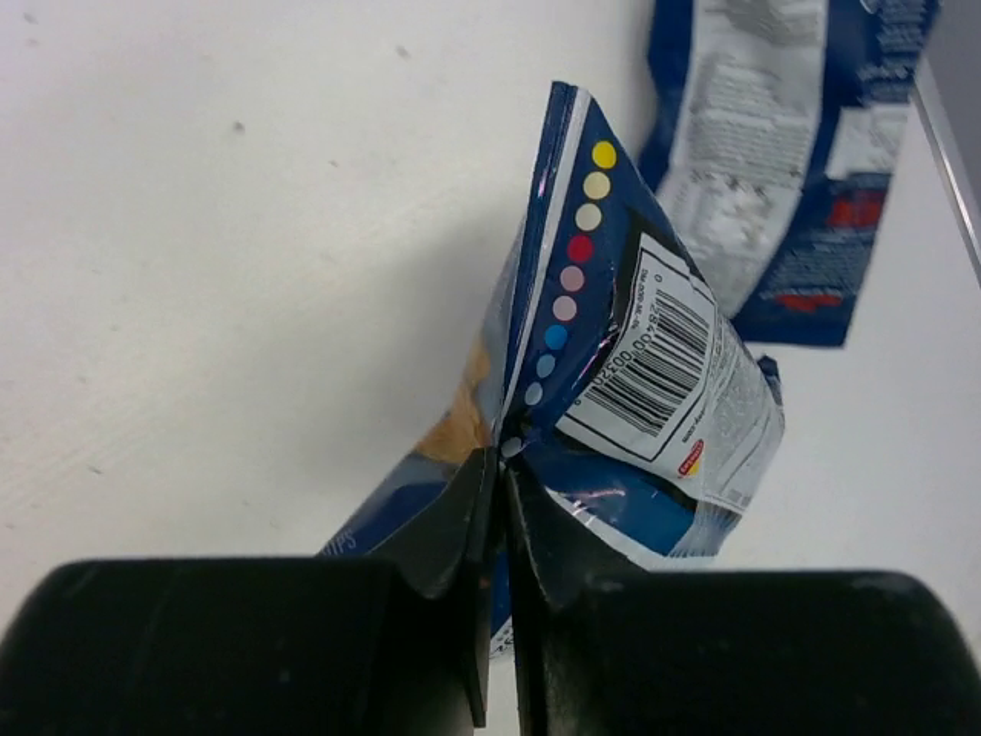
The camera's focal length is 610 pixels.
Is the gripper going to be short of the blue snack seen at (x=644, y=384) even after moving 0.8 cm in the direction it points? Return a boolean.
True
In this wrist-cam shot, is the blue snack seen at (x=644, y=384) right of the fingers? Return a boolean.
True
